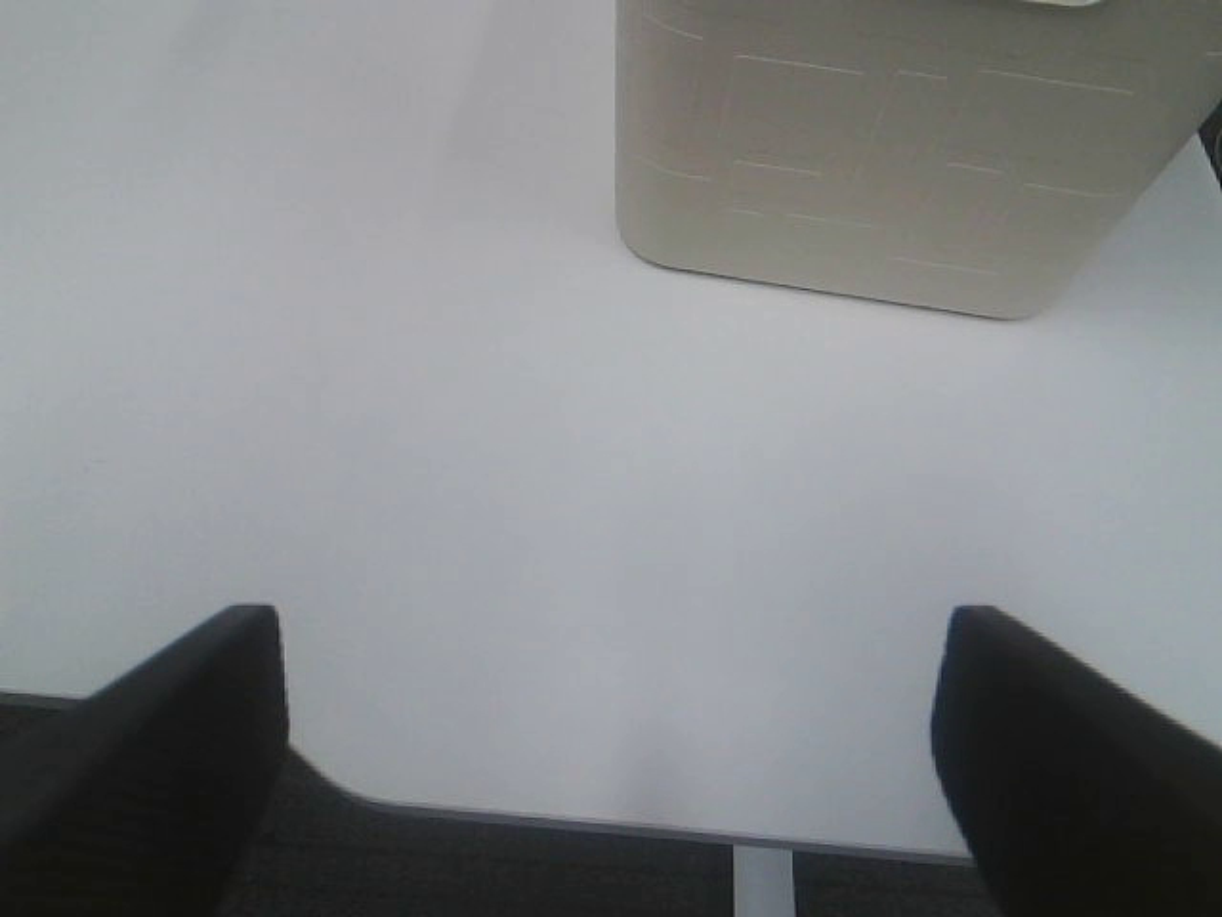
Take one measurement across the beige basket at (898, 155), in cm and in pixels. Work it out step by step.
True size ~ 20.6 cm
Edges: (615, 159), (1171, 159)
Size in pixels = 1171 - 615 = 556 px
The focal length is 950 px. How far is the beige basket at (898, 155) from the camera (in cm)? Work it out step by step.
Distance from the camera = focal length * true size / size in pixels = 950 * 20.6 / 556 = 35.2 cm
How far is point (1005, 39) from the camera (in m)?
0.310
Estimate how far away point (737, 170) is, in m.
0.385
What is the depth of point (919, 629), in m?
0.374
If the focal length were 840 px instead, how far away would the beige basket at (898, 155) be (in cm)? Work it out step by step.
Distance from the camera = focal length * true size / size in pixels = 840 * 20.6 / 556 = 31.1 cm
